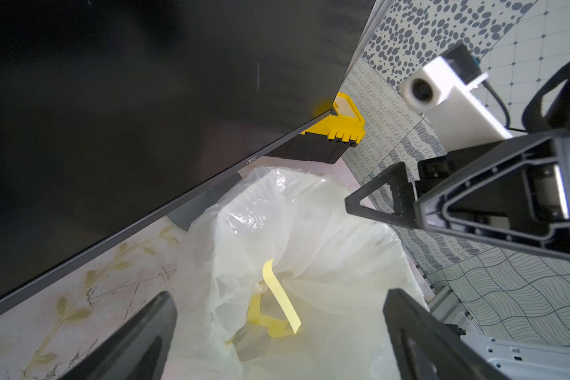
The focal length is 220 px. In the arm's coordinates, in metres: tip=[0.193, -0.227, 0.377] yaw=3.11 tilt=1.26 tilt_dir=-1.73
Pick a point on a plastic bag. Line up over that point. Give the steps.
Plastic bag: pixel (310, 207)
Where the gripper would land: (232, 344)
Error right in the image ≈ 0.084 m
Error up in the image ≈ 0.147 m
Image right, in the arm's axes = (cos(yaw), sin(yaw)) = (cos(3.11), sin(3.11)) = (-1.000, 0.032)
Image up, in the arm's axes = (-sin(yaw), cos(yaw)) = (-0.032, -1.000)
Move = error right × image right + error up × image up = 0.084 × (-1.000, 0.032) + 0.147 × (-0.032, -1.000) = (-0.089, -0.144) m
Target = tip + move = (0.193, -0.227) + (-0.089, -0.144) = (0.104, -0.371) m
Distance to move = √((-0.089)² + (-0.144)²) = 0.169 m
Lined up before the move (within 0.02 m)? 0.169 ≥ 0.02, so no
